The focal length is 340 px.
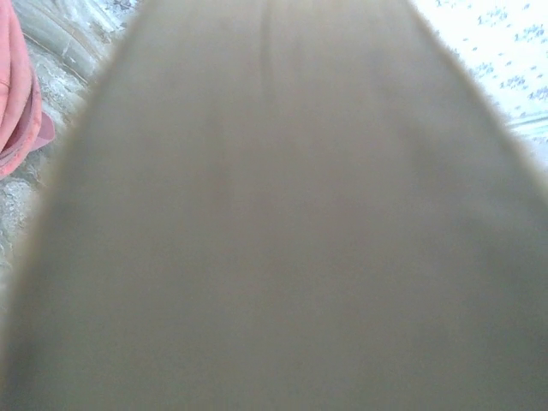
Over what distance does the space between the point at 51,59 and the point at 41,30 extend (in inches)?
1.29

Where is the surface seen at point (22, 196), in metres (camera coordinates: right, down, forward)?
(-0.259, -0.010, 0.336)

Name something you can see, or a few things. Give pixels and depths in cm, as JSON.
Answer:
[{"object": "bag", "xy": [15, 103], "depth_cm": 26.3}]

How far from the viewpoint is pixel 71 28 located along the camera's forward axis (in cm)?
42.9

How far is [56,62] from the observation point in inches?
15.77

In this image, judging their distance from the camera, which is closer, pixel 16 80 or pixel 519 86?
pixel 16 80

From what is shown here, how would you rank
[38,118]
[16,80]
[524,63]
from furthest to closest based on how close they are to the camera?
[524,63] > [38,118] > [16,80]

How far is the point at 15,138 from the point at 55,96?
0.151m

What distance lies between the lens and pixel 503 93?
688 mm

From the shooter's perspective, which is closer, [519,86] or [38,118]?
[38,118]

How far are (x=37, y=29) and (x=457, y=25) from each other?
0.629 meters

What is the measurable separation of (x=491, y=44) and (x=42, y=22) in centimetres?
69.7

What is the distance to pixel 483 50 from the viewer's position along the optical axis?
23.81 inches

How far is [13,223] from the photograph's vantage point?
32.4 centimetres

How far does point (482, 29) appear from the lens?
22.81 inches

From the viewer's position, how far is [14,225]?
1.066 ft

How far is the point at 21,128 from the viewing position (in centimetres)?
27.4

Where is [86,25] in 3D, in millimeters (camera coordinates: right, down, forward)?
(-262, -247, 453)
